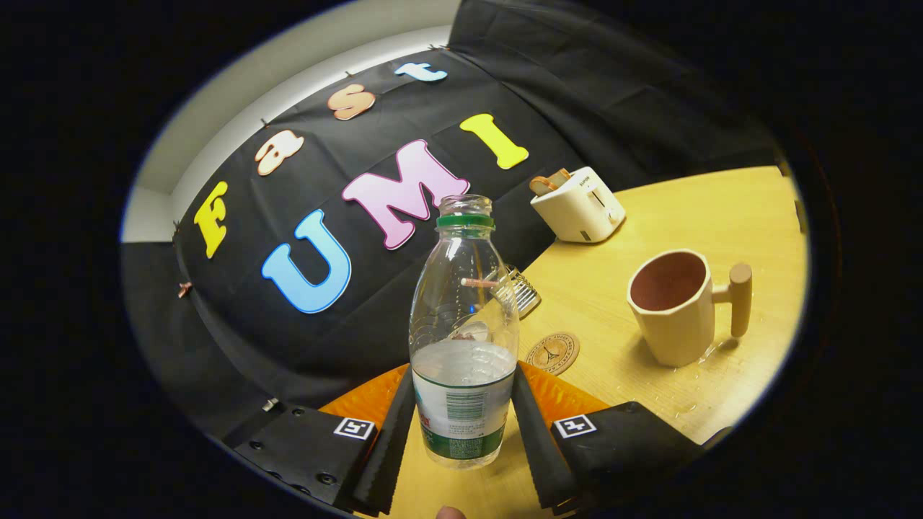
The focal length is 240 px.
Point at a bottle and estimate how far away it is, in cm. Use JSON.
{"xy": [463, 312], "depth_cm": 10.9}
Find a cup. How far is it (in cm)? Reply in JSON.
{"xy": [668, 290], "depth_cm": 18.5}
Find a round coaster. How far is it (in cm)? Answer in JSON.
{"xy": [552, 355], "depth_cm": 31.4}
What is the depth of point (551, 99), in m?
0.762
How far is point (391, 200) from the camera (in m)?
0.703
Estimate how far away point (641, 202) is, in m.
0.550
